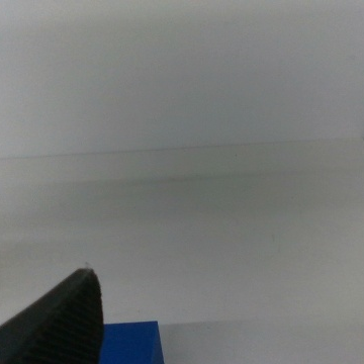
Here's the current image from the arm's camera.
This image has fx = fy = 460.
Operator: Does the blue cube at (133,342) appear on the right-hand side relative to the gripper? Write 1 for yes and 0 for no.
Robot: 0
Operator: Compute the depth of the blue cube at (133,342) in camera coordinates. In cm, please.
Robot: 27.5cm.
